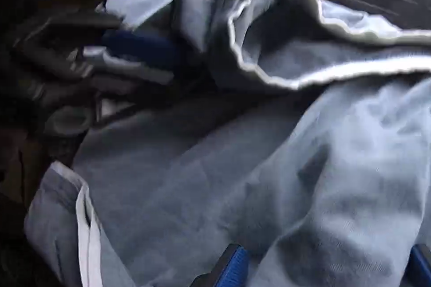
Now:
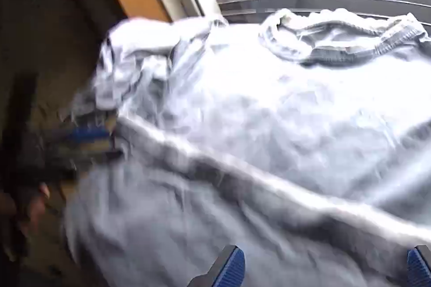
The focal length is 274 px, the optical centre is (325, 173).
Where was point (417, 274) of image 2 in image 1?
on the gripper
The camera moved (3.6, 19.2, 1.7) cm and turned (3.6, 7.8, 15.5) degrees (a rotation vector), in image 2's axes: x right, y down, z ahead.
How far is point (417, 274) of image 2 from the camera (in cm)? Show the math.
Match in image 1: it moves with the camera, so can't triangulate
Estimated depth ≈ 9.8 cm
